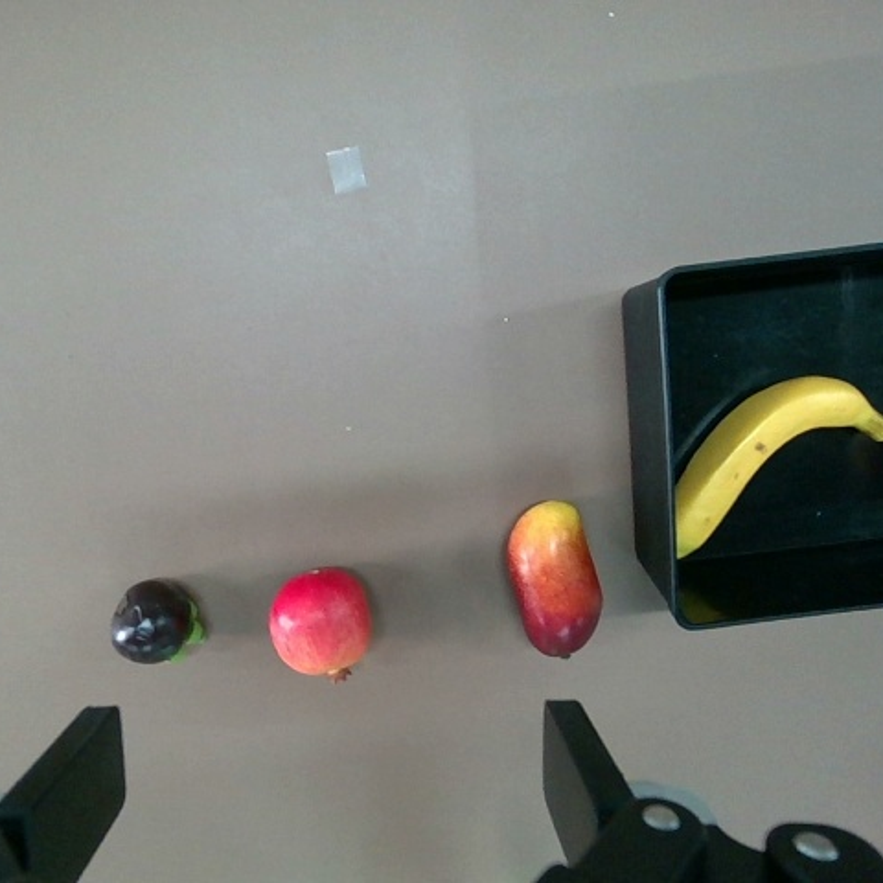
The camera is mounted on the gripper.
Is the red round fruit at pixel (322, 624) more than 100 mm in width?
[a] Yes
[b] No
[b]
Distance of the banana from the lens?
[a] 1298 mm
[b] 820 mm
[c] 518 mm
[c]
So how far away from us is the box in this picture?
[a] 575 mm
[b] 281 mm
[a]
